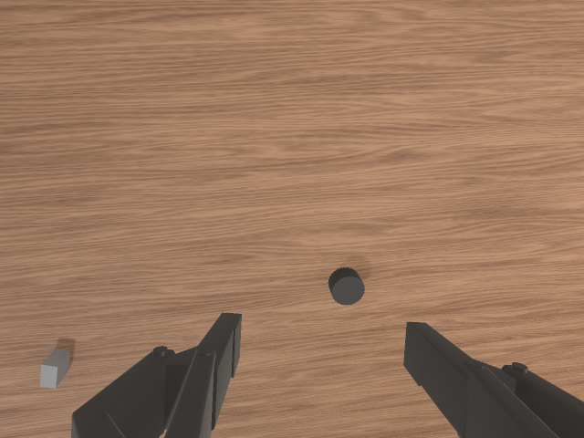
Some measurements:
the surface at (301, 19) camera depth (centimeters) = 30.7
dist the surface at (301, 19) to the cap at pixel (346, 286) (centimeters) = 30.1
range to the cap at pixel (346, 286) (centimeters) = 39.5
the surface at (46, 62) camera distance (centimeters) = 30.0
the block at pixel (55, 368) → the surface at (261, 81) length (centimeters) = 43.1
